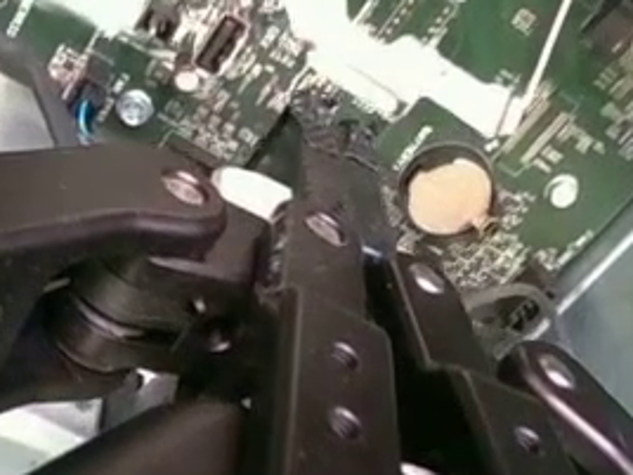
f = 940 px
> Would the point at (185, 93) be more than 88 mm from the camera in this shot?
yes
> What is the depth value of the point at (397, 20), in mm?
I'd say 200 mm.
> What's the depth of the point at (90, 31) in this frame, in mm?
Maybe 197 mm.
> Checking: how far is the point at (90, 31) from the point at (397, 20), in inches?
Roughly 2.6 in in a straight line.
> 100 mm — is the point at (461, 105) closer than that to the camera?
no
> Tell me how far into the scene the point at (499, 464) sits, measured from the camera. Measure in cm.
Roughly 9.0 cm from the viewpoint.
